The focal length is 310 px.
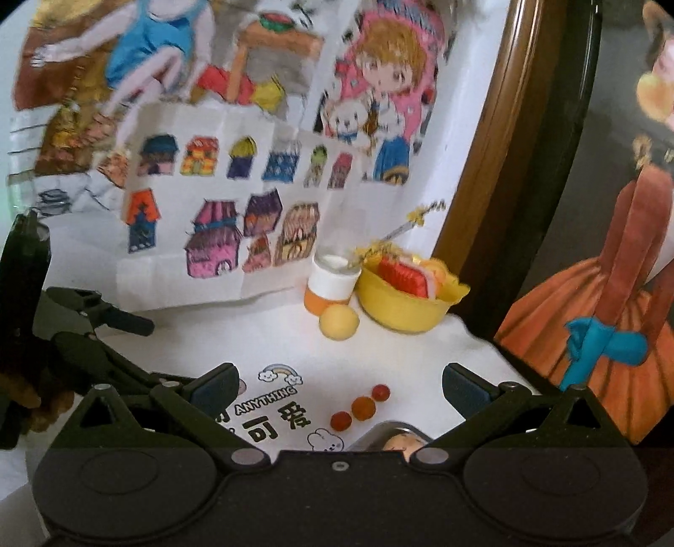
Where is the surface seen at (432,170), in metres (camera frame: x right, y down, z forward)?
(0.201, -0.260, 0.630)

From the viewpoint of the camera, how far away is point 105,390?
0.221 feet

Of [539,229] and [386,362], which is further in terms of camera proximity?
[539,229]

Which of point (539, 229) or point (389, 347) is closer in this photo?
point (389, 347)

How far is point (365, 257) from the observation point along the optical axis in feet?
1.64

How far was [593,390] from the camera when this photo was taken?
60.7 centimetres

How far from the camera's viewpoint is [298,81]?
1.127ft

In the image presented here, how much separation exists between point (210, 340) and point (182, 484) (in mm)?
405

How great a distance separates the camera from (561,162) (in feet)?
1.93

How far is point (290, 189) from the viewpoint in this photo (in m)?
0.42

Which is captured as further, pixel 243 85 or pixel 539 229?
pixel 539 229

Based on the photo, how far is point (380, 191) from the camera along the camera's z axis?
56.5 centimetres

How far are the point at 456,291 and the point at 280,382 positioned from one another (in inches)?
14.28

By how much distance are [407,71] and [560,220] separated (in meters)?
0.51

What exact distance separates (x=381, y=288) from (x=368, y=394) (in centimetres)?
17.5

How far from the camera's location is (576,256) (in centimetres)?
61.3

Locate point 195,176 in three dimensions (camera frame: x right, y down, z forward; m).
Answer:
(-0.170, -0.135, 0.326)

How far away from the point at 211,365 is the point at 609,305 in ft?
2.79

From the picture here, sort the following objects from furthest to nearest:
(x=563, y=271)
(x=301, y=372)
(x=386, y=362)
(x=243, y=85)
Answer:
(x=563, y=271) > (x=386, y=362) > (x=301, y=372) > (x=243, y=85)

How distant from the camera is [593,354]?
60.4 centimetres

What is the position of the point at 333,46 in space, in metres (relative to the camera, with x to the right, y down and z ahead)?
(-0.009, -0.337, 0.339)

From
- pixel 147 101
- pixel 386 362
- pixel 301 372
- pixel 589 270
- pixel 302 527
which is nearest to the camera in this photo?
pixel 302 527

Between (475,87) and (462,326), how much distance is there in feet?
1.71
